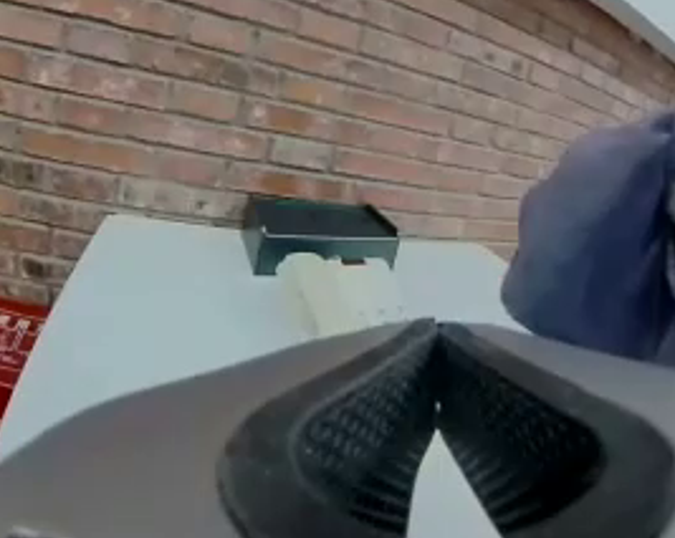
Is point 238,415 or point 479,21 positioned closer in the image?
point 238,415

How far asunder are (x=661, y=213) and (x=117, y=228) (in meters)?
0.714

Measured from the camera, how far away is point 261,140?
2.188 ft

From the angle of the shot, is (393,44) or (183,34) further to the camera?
(393,44)

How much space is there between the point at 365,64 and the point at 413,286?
42.0 centimetres

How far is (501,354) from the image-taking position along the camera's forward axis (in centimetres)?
9.3

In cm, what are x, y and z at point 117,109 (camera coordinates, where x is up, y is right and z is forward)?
(23.3, -37.6, 58.2)

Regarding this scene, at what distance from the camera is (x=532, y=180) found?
0.887m

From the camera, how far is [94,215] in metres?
0.663

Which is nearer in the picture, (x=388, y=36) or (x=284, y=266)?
(x=284, y=266)

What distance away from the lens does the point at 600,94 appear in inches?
32.26

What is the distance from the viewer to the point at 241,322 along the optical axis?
52.7 cm

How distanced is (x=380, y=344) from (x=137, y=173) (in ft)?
2.193

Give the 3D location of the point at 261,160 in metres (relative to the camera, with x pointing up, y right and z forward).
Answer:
(0.188, -0.141, 0.685)

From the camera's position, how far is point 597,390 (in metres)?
0.070

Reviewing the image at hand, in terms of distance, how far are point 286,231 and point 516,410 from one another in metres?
0.552

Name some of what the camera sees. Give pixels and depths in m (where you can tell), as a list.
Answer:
- telephone [337,291]: 0.482 m
- cloth [643,233]

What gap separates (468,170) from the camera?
0.815 metres
